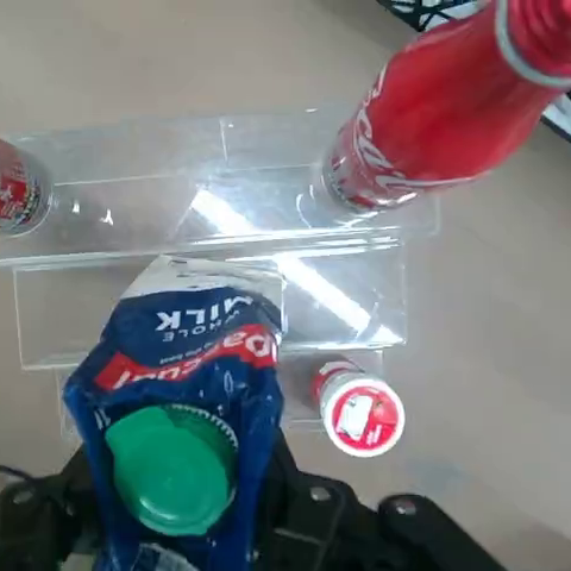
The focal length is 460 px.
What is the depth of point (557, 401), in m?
0.417
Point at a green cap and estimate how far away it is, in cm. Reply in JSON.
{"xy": [174, 452], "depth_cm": 9.8}
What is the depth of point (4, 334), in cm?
43.7
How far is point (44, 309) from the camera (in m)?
0.432
